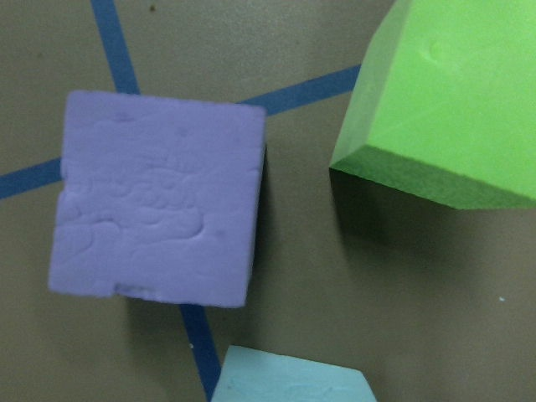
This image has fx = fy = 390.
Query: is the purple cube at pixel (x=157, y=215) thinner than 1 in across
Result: Nope.
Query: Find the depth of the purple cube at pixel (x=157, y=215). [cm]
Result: About 11.4 cm.
